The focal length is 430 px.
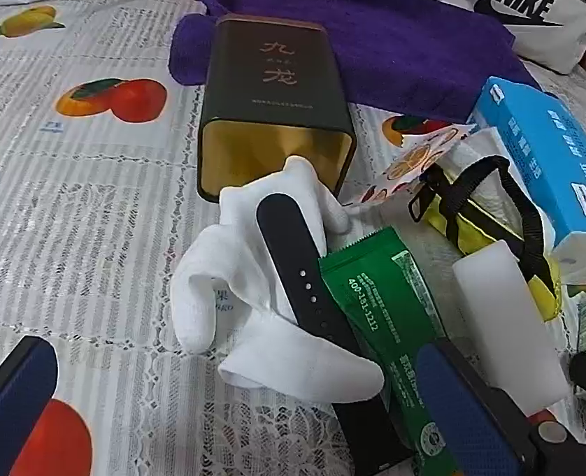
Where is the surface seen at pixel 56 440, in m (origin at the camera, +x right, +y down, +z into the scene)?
(-0.098, 0.089, 0.150)

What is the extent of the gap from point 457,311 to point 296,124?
0.137 m

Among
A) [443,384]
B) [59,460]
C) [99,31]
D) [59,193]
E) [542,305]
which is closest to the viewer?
[443,384]

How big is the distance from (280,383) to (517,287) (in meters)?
0.113

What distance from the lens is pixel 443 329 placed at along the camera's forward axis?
0.204m

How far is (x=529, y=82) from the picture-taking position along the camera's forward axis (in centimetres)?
37.4

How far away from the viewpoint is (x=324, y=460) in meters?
0.171

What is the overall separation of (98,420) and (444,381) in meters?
0.142

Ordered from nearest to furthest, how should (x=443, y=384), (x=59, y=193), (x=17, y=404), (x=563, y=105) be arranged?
(x=17, y=404) → (x=443, y=384) → (x=59, y=193) → (x=563, y=105)

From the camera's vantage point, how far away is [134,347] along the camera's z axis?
0.603 feet

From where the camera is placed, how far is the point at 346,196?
0.269 metres

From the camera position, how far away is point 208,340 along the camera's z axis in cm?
18.0

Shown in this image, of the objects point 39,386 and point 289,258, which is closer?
point 39,386

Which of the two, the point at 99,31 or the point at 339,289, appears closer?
the point at 339,289

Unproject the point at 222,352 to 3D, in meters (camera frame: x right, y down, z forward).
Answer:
(-0.032, 0.053, 0.192)

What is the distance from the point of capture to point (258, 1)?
41.3cm

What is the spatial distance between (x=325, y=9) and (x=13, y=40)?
0.330m

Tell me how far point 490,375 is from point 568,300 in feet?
0.433

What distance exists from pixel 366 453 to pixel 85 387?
0.127 meters

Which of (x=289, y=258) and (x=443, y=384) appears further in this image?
(x=289, y=258)

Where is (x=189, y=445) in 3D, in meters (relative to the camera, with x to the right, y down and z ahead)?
(-0.041, 0.089, 0.164)

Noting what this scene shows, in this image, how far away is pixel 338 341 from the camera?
184mm

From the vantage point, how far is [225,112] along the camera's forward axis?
0.659ft
